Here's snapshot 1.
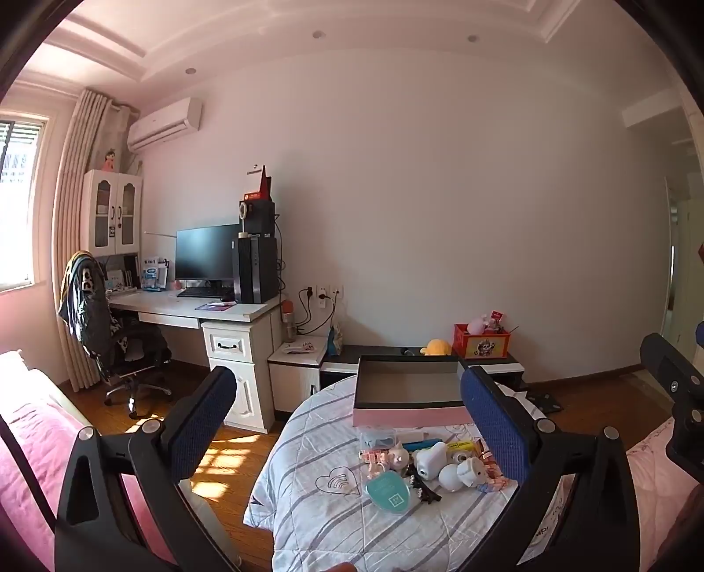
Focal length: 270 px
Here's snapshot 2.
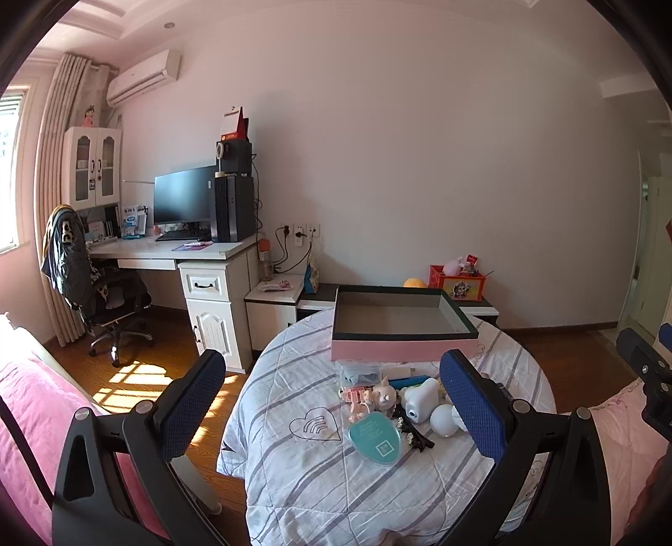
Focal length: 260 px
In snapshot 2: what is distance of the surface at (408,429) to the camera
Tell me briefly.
The depth of the surface at (408,429) is 0.28m.
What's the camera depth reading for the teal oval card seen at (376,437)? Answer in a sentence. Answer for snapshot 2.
The teal oval card seen at (376,437) lies at roughly 0.25m from the camera.
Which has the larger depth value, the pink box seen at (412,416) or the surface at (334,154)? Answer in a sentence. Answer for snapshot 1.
Of the pink box seen at (412,416) and the surface at (334,154), the one farther from the camera is the surface at (334,154).
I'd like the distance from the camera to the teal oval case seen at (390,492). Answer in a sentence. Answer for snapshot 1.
The teal oval case seen at (390,492) lies at roughly 0.28m from the camera.
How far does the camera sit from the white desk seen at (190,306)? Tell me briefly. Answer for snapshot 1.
The white desk seen at (190,306) sits 1.37m from the camera.
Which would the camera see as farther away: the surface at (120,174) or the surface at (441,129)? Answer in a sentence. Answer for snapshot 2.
Between the surface at (120,174) and the surface at (441,129), the more distant from the lens is the surface at (120,174).
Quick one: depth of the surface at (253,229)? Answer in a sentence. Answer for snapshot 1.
The range from the camera to the surface at (253,229) is 1.44m.
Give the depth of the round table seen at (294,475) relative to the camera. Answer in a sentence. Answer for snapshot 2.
The scene depth at the round table seen at (294,475) is 0.23m.
